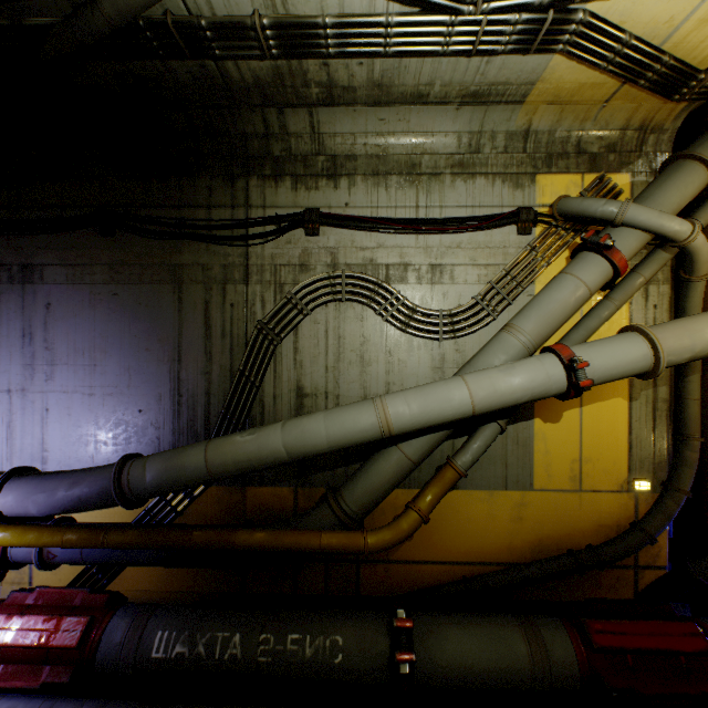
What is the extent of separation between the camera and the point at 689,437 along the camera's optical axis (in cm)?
473

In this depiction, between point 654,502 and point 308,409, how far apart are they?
4957mm

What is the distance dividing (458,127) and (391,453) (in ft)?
14.8

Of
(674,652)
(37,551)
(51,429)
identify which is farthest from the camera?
(51,429)

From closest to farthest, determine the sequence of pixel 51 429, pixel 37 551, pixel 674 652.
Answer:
pixel 674 652
pixel 37 551
pixel 51 429

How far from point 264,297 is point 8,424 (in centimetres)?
426

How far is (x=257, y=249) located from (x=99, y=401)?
3.22 metres

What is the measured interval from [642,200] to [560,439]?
10.6ft

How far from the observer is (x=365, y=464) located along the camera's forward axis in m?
4.54

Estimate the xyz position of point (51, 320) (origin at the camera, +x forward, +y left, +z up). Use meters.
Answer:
(5.22, 4.46, 0.50)

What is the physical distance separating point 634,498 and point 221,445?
222 inches

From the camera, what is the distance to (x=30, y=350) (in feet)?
17.1

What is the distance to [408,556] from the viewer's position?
5082mm

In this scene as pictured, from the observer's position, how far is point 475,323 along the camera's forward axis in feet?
16.4

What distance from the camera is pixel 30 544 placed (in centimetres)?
412

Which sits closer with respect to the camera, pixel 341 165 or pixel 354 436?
pixel 354 436

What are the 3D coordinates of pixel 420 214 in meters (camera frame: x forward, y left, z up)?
(5.07, -0.96, 2.00)

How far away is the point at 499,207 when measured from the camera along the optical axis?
16.5 feet

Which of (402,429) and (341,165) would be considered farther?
(341,165)

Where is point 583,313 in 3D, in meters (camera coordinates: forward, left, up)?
(5.01, -3.25, 0.57)

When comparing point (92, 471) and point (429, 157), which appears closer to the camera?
point (92, 471)

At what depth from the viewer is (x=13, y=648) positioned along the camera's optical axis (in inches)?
155

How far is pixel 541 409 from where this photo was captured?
5027 mm
